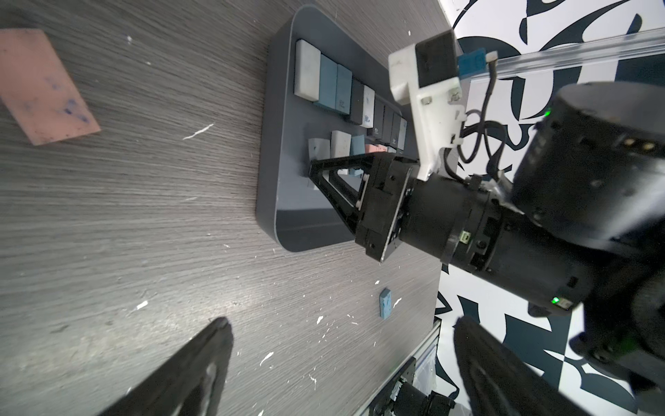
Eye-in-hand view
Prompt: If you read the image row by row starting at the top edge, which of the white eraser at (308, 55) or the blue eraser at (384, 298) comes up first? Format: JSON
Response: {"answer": "the white eraser"}

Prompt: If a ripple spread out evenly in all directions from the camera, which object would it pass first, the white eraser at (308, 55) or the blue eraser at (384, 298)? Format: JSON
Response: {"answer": "the white eraser"}

